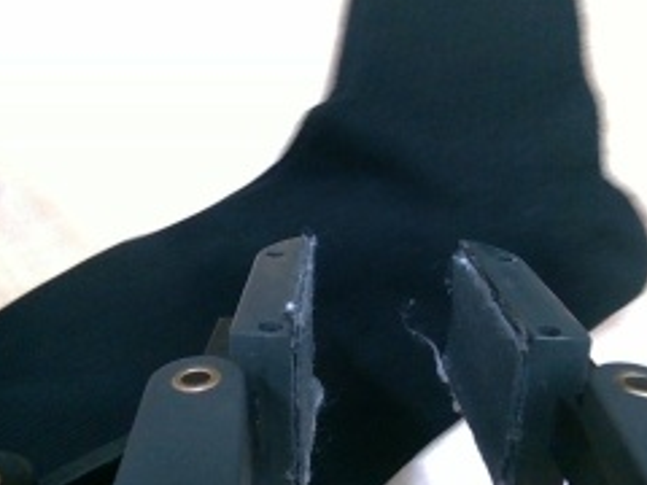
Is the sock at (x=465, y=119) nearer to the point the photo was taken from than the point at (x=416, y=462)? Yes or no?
No.
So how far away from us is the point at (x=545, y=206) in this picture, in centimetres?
That's 14.6 centimetres.
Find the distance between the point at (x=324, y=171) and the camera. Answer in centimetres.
I'd estimate 15.5 centimetres.
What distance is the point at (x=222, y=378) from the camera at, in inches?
About 2.6 inches.
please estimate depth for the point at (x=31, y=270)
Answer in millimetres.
Depth: 148 millimetres.
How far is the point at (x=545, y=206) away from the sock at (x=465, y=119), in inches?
Roughly 1.4 inches in a straight line.
